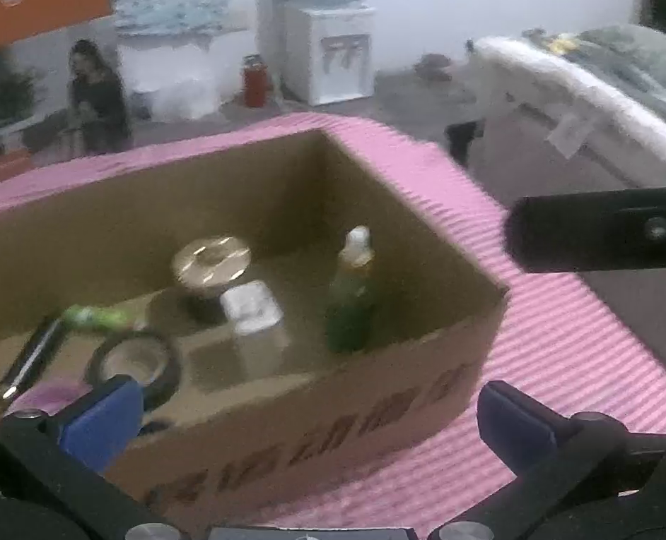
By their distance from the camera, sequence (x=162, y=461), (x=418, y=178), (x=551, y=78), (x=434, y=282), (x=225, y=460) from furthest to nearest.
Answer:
1. (x=551, y=78)
2. (x=418, y=178)
3. (x=434, y=282)
4. (x=225, y=460)
5. (x=162, y=461)

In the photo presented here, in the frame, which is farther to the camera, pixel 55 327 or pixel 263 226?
pixel 263 226

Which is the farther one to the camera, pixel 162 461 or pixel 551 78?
pixel 551 78

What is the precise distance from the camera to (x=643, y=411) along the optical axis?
0.338m

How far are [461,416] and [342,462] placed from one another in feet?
0.309

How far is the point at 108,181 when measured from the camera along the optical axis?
0.350m

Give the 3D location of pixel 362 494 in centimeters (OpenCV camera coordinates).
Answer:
(1.8, 13.4, 29.7)

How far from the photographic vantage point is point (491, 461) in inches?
12.32

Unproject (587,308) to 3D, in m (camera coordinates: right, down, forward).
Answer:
(0.220, 0.033, 0.420)

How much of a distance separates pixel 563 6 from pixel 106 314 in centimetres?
273.2

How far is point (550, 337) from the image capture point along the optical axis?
1.295 feet

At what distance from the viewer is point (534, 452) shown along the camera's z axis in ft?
0.341

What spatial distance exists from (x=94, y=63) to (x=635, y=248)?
120.7 centimetres

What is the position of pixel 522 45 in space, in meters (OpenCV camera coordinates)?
(0.320, -0.373, 0.793)

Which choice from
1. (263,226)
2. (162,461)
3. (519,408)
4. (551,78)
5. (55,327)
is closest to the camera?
(519,408)

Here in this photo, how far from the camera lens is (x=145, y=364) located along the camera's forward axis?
35.3cm

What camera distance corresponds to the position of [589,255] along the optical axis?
0.119 meters

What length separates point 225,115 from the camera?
1777 mm

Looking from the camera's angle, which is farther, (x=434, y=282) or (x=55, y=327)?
(x=55, y=327)

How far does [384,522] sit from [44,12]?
3.691 ft

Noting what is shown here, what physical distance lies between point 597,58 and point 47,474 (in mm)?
949

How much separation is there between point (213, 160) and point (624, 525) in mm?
366

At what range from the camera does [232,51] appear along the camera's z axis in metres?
1.828
